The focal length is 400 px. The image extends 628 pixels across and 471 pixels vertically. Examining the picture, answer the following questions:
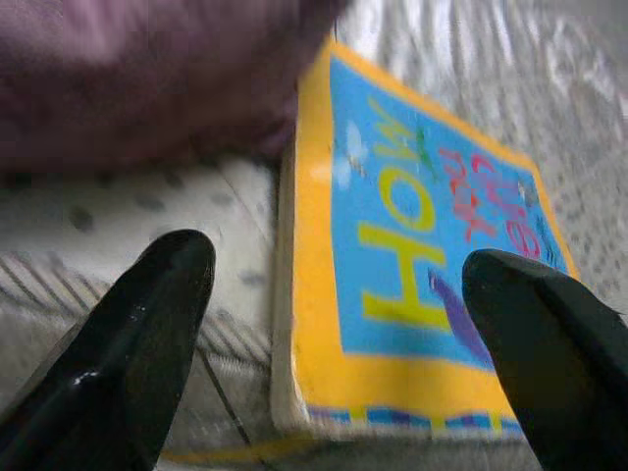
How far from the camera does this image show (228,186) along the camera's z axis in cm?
13.5

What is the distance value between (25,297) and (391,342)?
0.099 metres

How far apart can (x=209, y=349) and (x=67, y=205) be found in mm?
54

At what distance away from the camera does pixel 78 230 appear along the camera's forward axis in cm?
10.6

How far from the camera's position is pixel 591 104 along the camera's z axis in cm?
40.7

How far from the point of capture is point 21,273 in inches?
3.74

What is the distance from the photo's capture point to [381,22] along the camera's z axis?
0.849 feet

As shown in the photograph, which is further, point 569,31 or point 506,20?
point 569,31

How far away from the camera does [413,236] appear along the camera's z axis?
0.157 m

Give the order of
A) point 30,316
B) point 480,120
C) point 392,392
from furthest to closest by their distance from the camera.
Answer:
point 480,120
point 392,392
point 30,316

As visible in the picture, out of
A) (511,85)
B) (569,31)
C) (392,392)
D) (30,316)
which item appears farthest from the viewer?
(569,31)

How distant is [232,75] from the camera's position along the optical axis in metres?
0.092

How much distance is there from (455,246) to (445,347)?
49mm

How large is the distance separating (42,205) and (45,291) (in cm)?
2.3

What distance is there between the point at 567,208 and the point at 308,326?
0.242 metres

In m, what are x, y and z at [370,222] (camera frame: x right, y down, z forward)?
(0.020, -0.005, 0.146)

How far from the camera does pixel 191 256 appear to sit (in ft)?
0.281

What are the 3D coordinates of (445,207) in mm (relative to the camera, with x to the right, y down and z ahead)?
(59, -12, 181)

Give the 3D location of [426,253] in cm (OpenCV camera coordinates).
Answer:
(4.3, 0.7, 15.6)

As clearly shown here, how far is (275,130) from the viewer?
141 mm

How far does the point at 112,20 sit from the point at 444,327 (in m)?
0.129

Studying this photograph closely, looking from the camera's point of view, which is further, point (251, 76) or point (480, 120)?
point (480, 120)
